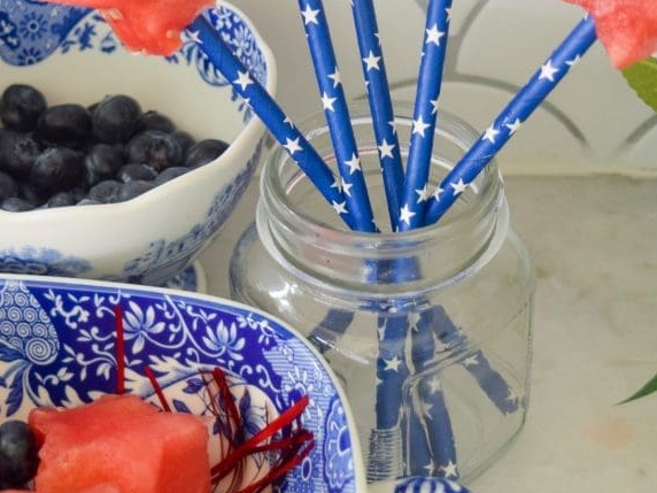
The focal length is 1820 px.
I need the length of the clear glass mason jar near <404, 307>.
0.10 metres

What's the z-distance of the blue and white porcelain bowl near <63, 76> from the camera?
0.57 metres

